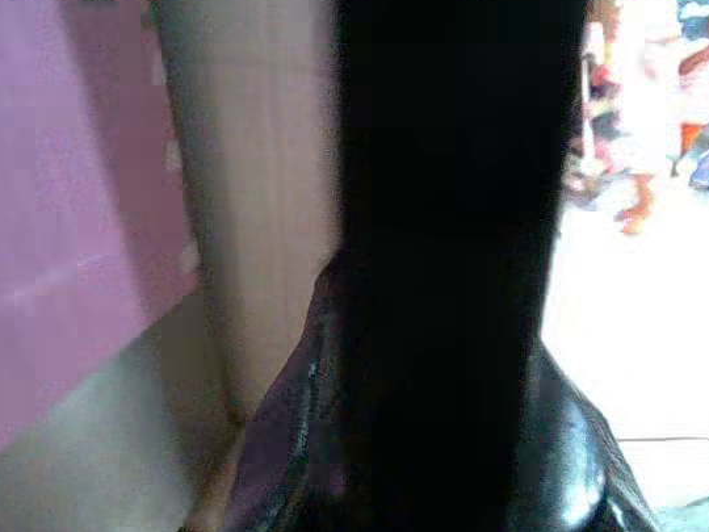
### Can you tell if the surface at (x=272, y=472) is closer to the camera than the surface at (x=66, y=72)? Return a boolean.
True

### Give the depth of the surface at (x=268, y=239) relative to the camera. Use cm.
83.8 cm

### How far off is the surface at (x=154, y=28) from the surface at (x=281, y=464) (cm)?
67.2 cm

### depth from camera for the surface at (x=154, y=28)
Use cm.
62.4 cm

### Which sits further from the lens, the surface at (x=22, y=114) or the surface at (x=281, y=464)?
The surface at (x=22, y=114)

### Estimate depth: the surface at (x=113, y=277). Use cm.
61.0 cm

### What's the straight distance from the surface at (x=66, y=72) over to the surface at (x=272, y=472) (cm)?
56.1 cm

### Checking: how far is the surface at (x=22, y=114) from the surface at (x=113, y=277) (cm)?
19.6 cm

